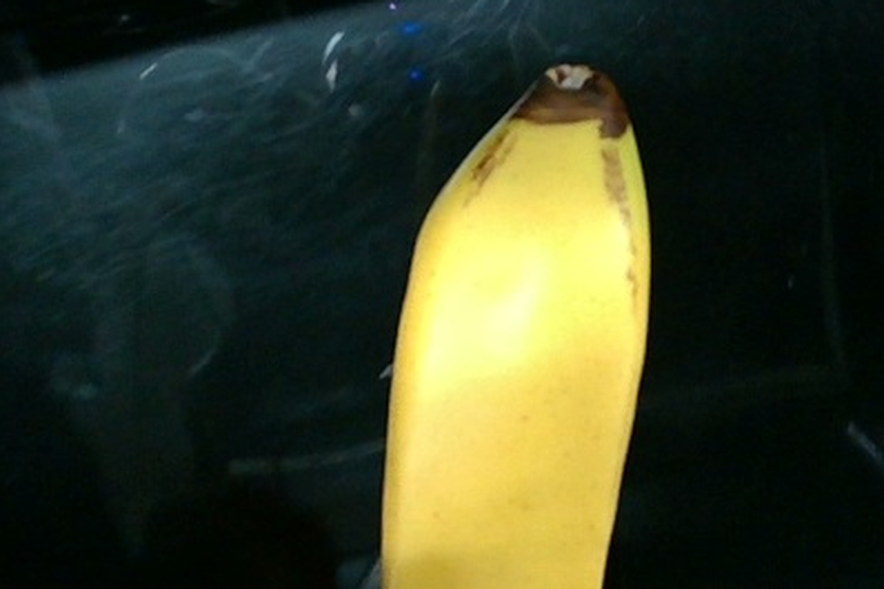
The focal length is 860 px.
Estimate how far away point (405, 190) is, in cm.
21.1
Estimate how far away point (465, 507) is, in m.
0.109
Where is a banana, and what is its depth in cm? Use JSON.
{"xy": [520, 341], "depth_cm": 10.4}
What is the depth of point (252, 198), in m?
0.206
